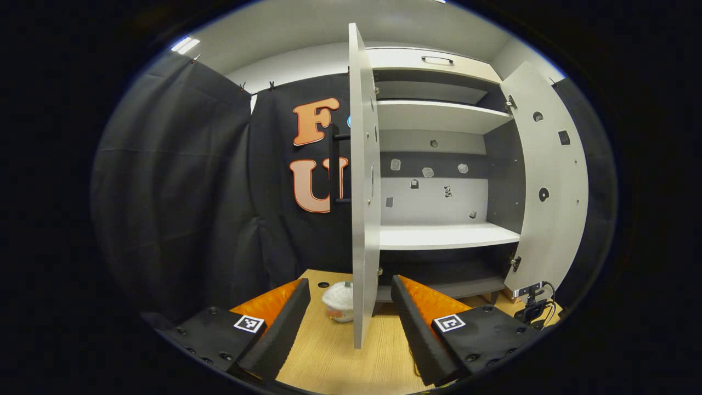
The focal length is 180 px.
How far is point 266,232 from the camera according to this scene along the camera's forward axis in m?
0.948

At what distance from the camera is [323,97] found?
893mm

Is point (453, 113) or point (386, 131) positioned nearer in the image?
point (453, 113)

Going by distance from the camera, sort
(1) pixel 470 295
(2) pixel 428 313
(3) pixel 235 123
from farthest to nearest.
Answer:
(3) pixel 235 123 > (1) pixel 470 295 > (2) pixel 428 313

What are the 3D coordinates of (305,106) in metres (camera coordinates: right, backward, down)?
(-0.271, -0.912, -0.648)

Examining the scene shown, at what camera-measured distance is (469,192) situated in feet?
2.026

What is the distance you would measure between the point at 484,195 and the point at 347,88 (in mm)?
995

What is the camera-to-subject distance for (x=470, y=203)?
2.031ft

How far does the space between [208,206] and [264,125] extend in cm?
65.6

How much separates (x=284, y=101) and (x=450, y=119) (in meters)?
0.994

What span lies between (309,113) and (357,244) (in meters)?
0.988

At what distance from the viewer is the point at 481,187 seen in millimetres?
596

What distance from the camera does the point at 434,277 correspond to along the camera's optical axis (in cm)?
50.2

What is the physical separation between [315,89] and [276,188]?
0.754 metres

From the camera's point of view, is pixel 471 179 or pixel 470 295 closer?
pixel 470 295

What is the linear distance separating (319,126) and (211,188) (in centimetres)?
69.3

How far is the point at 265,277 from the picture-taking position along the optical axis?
2.930 feet

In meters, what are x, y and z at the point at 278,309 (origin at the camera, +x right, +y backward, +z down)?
(-0.047, -0.087, 0.082)

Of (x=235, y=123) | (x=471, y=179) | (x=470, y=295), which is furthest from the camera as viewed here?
(x=235, y=123)

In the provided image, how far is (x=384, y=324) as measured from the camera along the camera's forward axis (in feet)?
1.378

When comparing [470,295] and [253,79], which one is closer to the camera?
[470,295]

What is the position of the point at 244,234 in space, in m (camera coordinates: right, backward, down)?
(-0.580, -0.833, 0.222)

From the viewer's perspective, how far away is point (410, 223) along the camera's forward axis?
69.3cm
